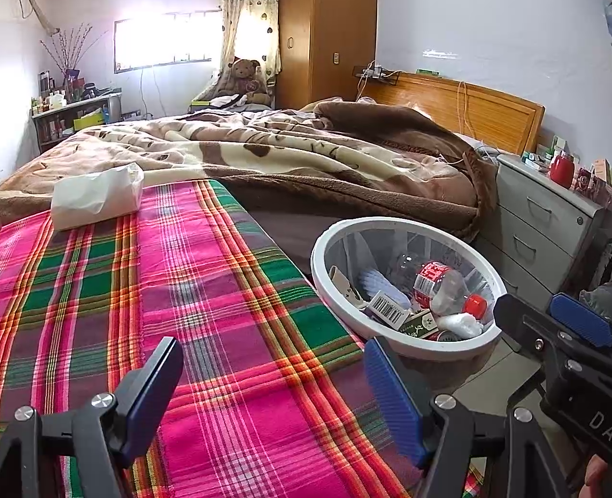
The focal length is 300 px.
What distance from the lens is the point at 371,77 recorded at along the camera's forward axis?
1.716m

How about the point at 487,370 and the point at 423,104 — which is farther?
the point at 423,104

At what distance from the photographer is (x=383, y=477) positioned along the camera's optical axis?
134 millimetres

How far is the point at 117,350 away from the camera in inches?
7.48

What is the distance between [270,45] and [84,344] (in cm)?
276.0

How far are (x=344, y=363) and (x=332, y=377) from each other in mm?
16

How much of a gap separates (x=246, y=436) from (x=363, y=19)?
248.9cm

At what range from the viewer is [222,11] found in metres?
1.858

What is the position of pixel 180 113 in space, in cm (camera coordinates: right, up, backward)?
(-108.7, 123.1, -229.0)

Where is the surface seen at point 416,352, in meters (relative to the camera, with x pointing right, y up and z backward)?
(0.093, -0.083, -0.223)

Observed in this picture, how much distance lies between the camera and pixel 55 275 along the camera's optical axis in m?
0.249

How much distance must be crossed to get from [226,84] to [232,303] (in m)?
2.520

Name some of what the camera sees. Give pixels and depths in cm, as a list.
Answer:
- tissue pack (98, 201): 32.8 cm
- plaid cloth (94, 316): 21.4 cm

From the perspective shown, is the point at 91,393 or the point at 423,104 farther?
the point at 423,104

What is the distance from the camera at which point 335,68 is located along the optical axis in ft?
6.140

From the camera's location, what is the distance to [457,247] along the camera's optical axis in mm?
382

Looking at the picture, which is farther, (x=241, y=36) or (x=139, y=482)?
(x=241, y=36)

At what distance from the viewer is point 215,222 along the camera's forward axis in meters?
0.367
